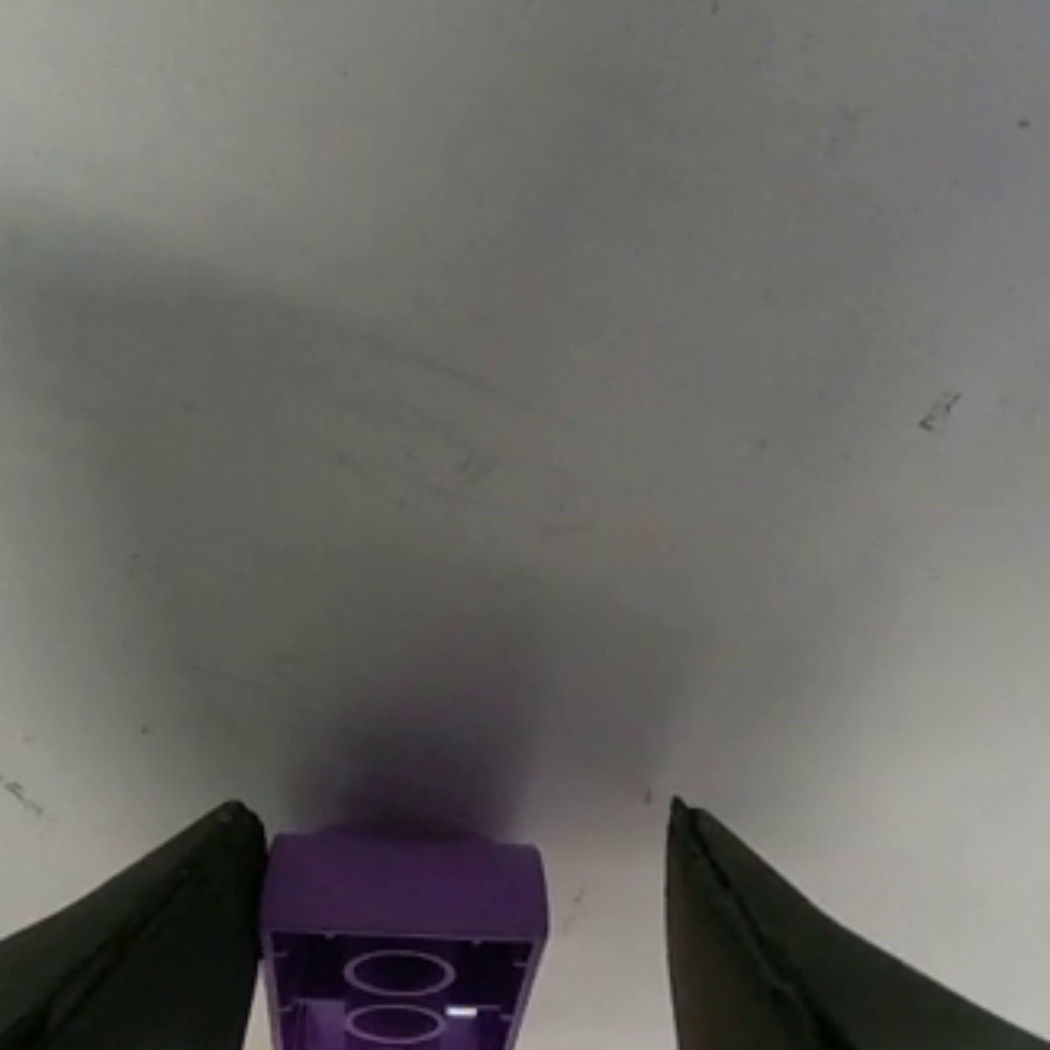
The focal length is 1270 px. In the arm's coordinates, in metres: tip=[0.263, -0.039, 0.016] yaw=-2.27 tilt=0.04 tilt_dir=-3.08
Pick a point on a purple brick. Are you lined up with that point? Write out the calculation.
Purple brick: at (400, 993)
Spot straight below the gripper: (463, 829)
Error right in the image ≈ -0.008 m
Error up in the image ≈ -0.017 m
Image right, in the arm's axes = (cos(yaw), sin(yaw)) = (cos(-2.27), sin(-2.27)) = (-0.644, -0.765)
Image up, in the arm's axes = (-sin(yaw), cos(yaw)) = (0.765, -0.644)
Move = error right * image right + error up * image up = -0.008 * (-0.644, -0.765) + (-0.017) * (0.765, -0.644) = (-0.008, 0.017) m
Target = tip + move = (0.263, -0.039) + (-0.008, 0.017) = (0.255, -0.022) m
Length of the move = sqrt((-0.008)^2 + 0.017^2) = 0.019 m
Lined up (within 0.02 m)? 0.019 < 0.02, so yes
